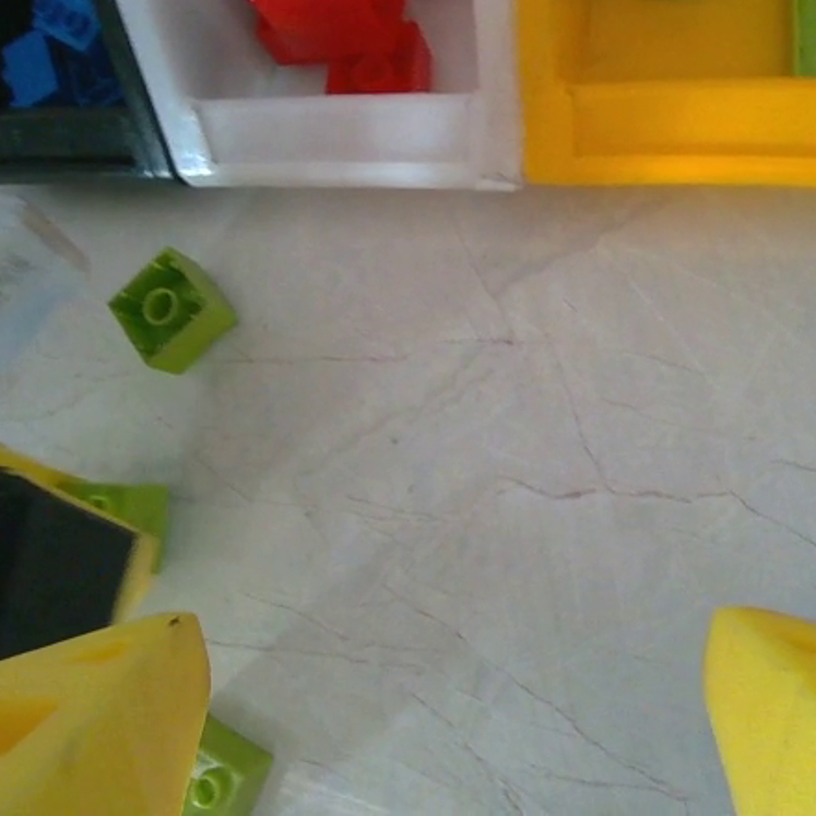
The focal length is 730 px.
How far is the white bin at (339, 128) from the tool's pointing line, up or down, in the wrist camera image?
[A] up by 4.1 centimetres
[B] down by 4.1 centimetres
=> A
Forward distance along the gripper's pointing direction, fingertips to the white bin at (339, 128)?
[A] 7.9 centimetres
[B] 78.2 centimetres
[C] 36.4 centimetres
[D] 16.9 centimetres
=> D
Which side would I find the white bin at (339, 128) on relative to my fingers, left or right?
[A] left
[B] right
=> A
